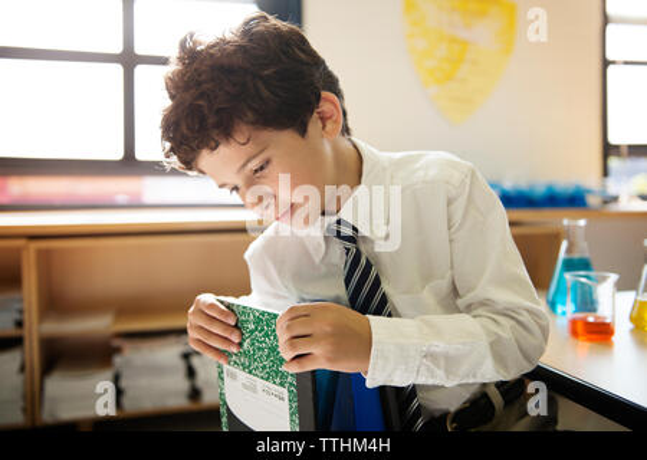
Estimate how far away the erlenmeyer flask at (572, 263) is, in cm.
122.5
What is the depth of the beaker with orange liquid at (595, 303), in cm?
102.6
